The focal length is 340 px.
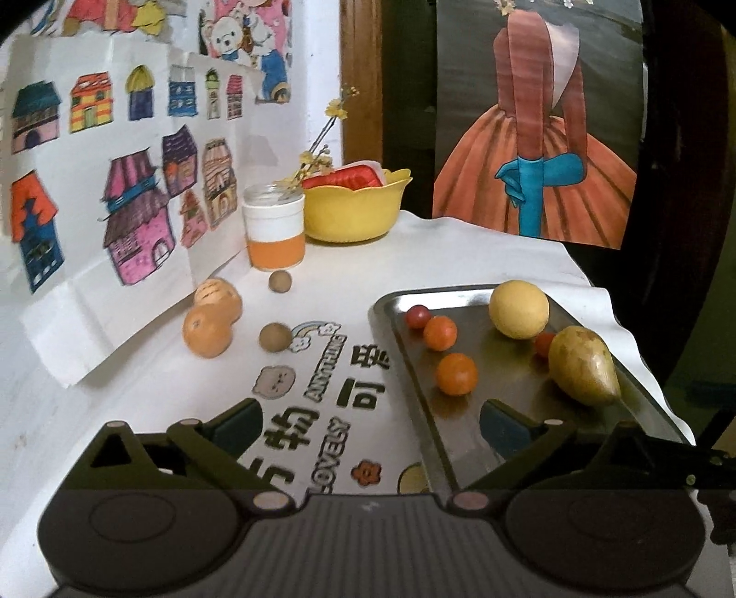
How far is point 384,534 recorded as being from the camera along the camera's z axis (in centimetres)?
4.9

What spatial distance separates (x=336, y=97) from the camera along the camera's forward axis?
0.556 metres

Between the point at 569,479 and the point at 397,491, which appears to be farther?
the point at 397,491

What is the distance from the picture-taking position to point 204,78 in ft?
0.894

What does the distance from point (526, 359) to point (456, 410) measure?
9.6 centimetres

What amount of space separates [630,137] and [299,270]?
0.938 meters

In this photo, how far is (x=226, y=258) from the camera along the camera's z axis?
15.53 inches

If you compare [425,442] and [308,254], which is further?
[308,254]

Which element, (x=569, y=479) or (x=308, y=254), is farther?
(x=308, y=254)

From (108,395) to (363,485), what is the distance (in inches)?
8.86

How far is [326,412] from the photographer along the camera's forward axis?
238mm

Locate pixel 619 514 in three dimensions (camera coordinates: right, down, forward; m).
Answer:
(0.044, 0.035, 0.041)

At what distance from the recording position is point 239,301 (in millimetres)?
330

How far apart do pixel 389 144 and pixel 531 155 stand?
0.376 m

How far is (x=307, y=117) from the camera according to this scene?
574 mm

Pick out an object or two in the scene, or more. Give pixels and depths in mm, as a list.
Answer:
- round yellow fruit (518, 309): 286 mm
- yellow bowl (354, 207): 456 mm
- pear (582, 365): 215 mm
- orange-and-white jar (275, 229): 409 mm
- steel tray (465, 436): 217 mm

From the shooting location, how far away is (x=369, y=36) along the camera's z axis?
0.472 meters

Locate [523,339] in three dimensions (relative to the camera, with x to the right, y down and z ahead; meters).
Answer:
(0.142, 0.019, 0.296)
